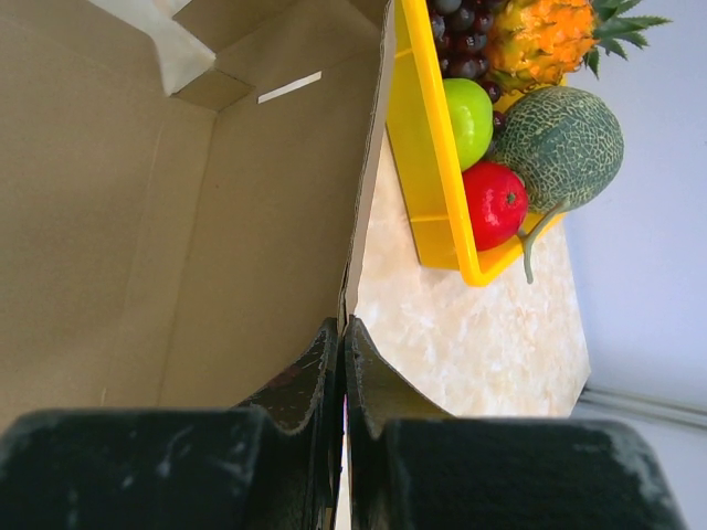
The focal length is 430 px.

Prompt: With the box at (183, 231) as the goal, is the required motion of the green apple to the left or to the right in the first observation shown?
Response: left

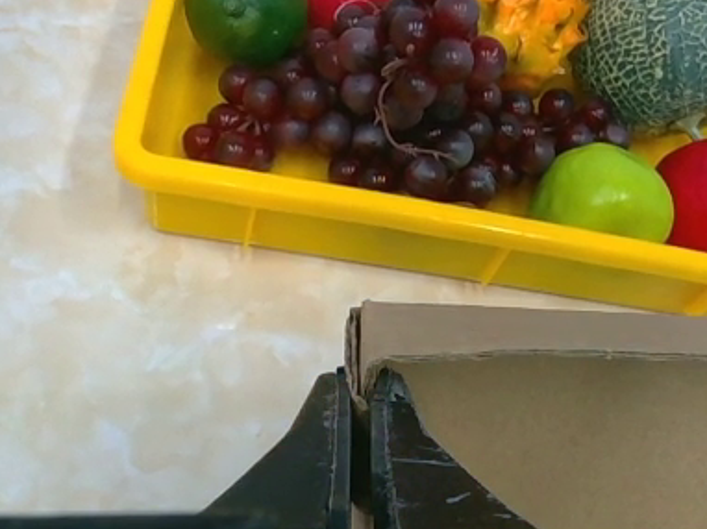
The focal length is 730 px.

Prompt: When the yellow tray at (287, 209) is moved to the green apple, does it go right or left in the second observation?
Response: right

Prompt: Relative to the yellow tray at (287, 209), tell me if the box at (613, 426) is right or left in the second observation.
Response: right

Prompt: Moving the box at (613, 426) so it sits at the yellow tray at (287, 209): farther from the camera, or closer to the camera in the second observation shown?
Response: farther

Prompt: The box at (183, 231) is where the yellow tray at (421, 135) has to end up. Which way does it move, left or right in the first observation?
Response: left

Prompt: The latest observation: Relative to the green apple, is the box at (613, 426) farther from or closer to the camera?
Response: closer

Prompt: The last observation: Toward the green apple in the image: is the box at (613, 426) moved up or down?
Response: up

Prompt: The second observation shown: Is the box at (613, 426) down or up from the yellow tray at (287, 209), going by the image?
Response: down

